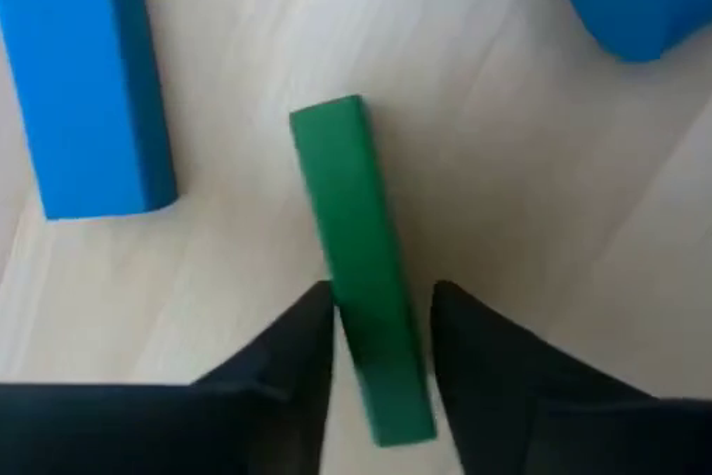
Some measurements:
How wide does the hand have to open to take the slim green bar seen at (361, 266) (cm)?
The slim green bar seen at (361, 266): about 1.5 centimetres.
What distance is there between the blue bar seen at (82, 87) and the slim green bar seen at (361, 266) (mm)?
72 millimetres
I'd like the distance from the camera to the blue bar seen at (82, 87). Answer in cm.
The camera is 9.9 centimetres from the blue bar seen at (82, 87).
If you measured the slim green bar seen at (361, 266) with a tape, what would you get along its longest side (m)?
Roughly 0.077 metres at its longest.
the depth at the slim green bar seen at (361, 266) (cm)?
Close to 9.5 centimetres.
